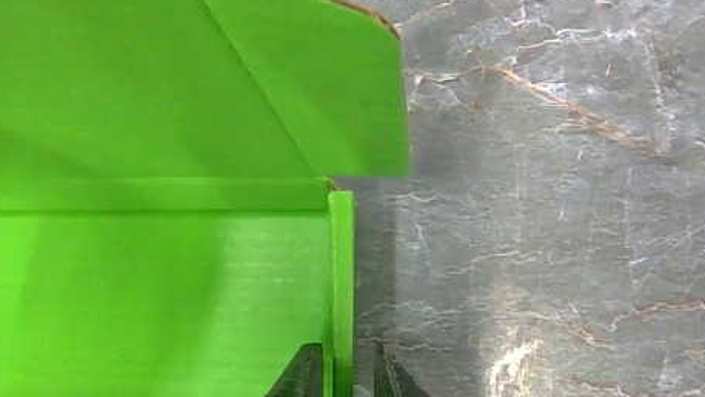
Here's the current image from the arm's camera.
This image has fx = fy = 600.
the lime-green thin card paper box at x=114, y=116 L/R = left
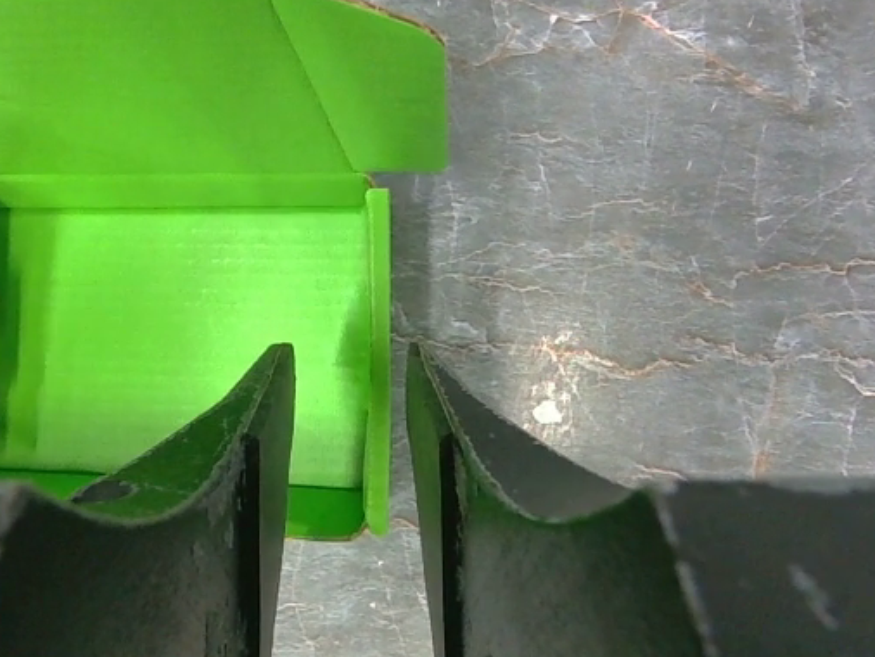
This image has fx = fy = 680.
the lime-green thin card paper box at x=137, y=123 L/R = left
